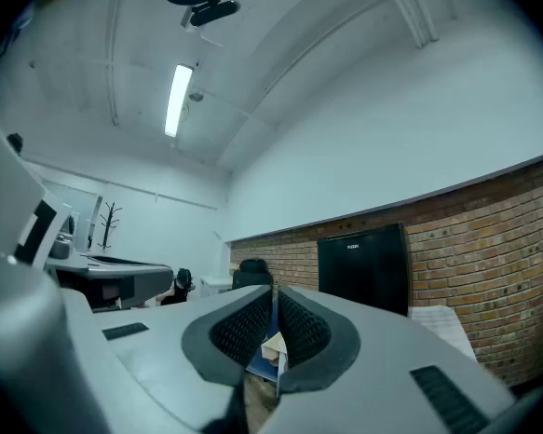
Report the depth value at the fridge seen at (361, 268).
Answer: ~1.7 feet.
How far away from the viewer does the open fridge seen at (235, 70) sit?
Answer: Open fridge not visible.
